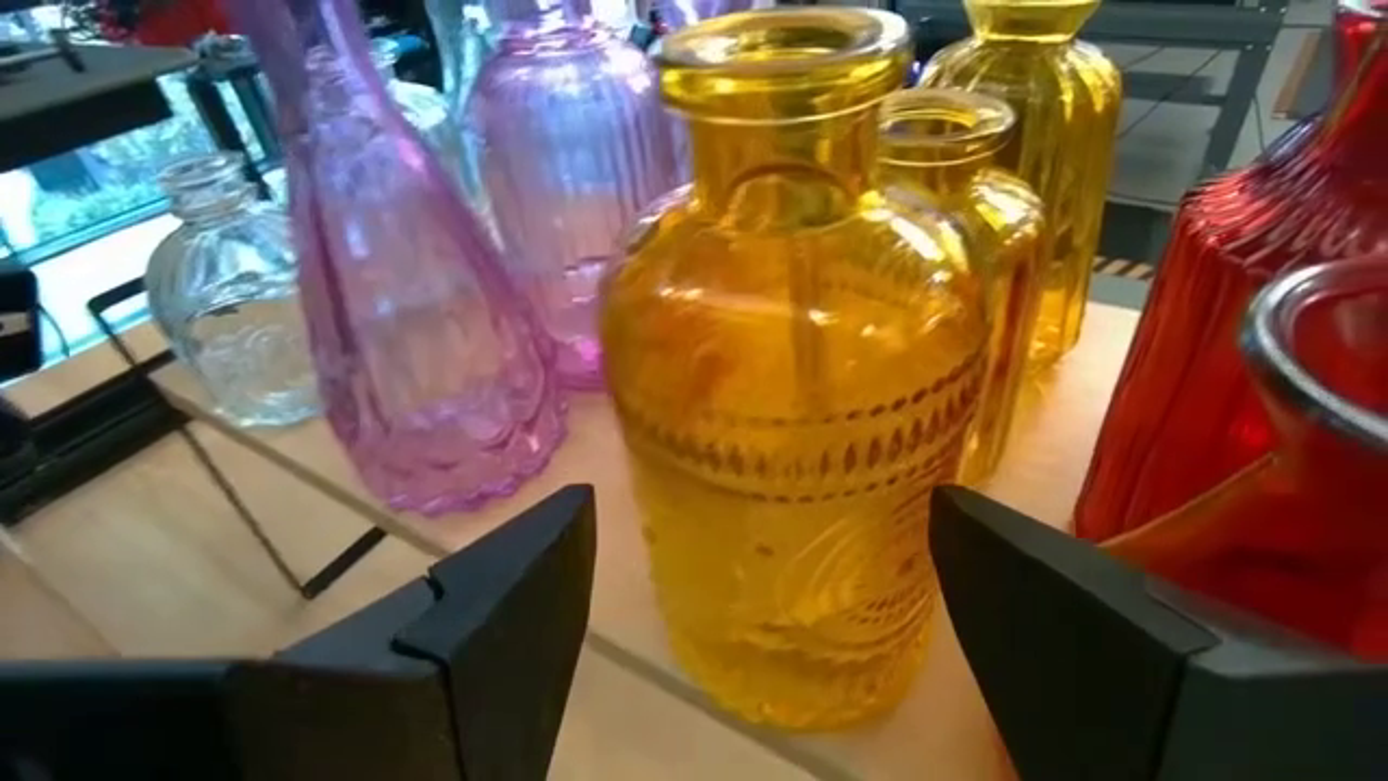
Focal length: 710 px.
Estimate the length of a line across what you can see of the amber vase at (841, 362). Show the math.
Actual size: about 5.5 cm
Opposite edges: (613, 393), (983, 344)
Size in pixels = sqrt((983 - 613)^2 + (393 - 344)^2) = 373 px
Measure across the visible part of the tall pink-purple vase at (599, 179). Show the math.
Actual size: about 5.8 cm
Opposite edges: (494, 207), (674, 160)
Size in pixels = sqrt((674 - 494)^2 + (207 - 160)^2) = 186 px
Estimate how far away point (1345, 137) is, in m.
0.110
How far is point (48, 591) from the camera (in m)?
0.384
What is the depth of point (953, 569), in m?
0.100
